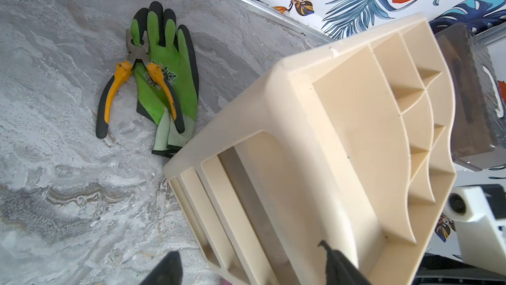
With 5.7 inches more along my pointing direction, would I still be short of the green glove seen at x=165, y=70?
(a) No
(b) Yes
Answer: b
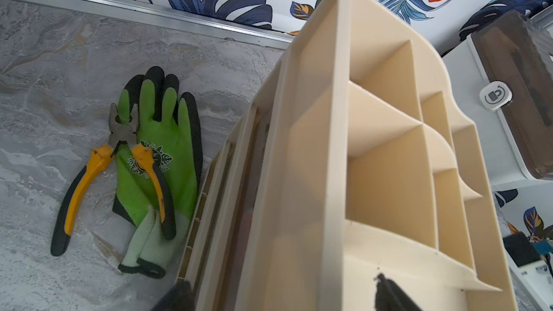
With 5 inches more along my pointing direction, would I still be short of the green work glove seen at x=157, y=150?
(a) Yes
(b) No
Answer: a
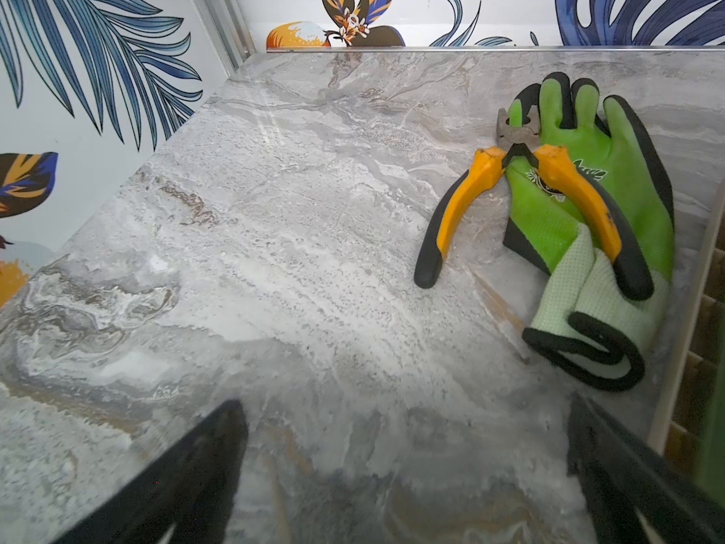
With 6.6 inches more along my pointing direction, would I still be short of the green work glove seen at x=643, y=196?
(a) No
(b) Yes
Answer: a
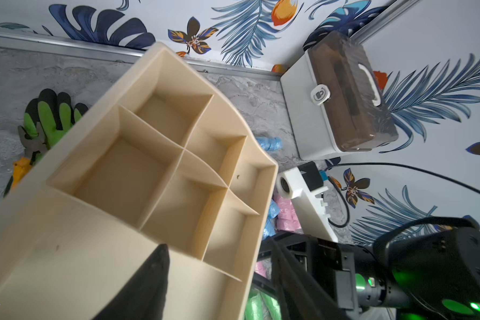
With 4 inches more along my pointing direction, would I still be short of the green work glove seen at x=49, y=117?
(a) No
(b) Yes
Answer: b
